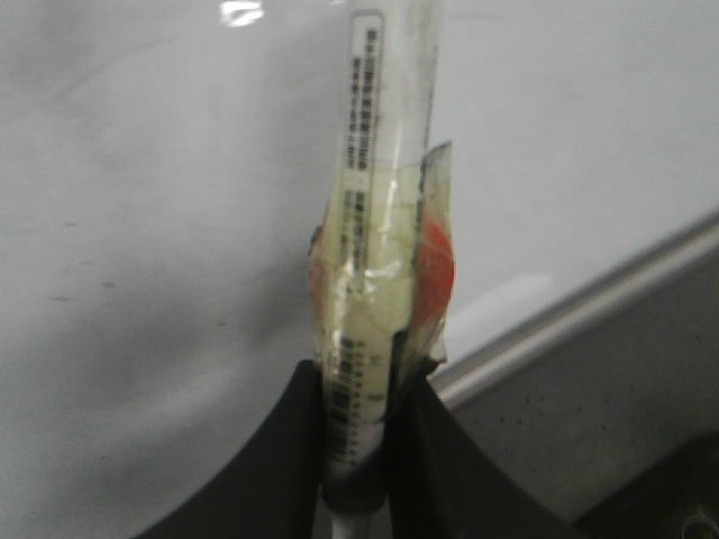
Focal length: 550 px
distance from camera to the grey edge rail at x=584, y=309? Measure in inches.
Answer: About 8 in from the camera.
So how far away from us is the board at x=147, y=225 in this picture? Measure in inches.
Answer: It's roughly 6 in from the lens.
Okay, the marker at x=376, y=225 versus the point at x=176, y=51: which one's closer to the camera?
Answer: The marker at x=376, y=225 is nearer the lens.
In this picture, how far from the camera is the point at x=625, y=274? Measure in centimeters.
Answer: About 21 cm.
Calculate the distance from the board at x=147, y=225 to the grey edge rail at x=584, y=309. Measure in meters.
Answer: Estimated: 0.16 m.
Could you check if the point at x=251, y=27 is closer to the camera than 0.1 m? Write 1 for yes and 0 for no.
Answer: 0
